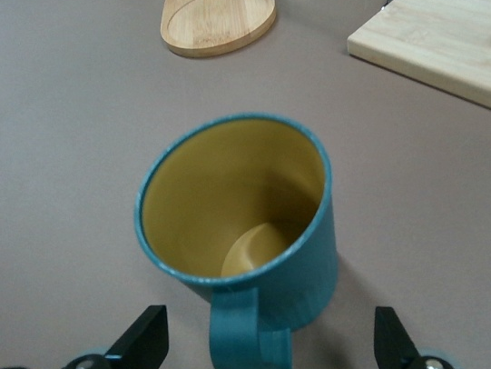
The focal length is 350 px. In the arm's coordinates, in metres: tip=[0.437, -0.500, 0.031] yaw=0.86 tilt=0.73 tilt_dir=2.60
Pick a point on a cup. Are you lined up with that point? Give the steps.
Cup: pixel (234, 205)
Going straight down, the gripper lands at: (271, 327)
Gap right in the image ≈ -0.024 m
Gap up in the image ≈ 0.071 m
Image right, in the arm's axes = (cos(yaw), sin(yaw)) = (cos(0.86), sin(0.86)) = (0.652, 0.758)
Image up, in the arm's axes = (-sin(yaw), cos(yaw)) = (-0.758, 0.652)
Move = gap right × image right + gap up × image up = -0.024 × (0.652, 0.758) + 0.071 × (-0.758, 0.652) = (-0.069, 0.028) m
Goal = tip + move = (0.437, -0.500) + (-0.069, 0.028) = (0.368, -0.472) m
Distance to move = √((-0.069)² + 0.028²) = 0.074 m
Lined up (within 0.02 m)? 0.074 ≥ 0.02, so no
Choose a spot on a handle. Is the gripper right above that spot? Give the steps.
Handle: pixel (249, 351)
Going straight down, the gripper lands at: (271, 327)
Gap right in the image ≈ 0.001 m
Gap up in the image ≈ -0.019 m
Image right, in the arm's axes = (cos(yaw), sin(yaw)) = (cos(0.86), sin(0.86)) = (0.652, 0.758)
Image up, in the arm's axes = (-sin(yaw), cos(yaw)) = (-0.758, 0.652)
Move = gap right × image right + gap up × image up = 0.001 × (0.652, 0.758) + (-0.019) × (-0.758, 0.652) = (0.015, -0.012) m
Goal = tip + move = (0.437, -0.500) + (0.015, -0.012) = (0.452, -0.512) m
Distance to move = √(0.015² + (-0.012)²) = 0.019 m
Lined up (within 0.02 m)? 0.019 < 0.02, so yes
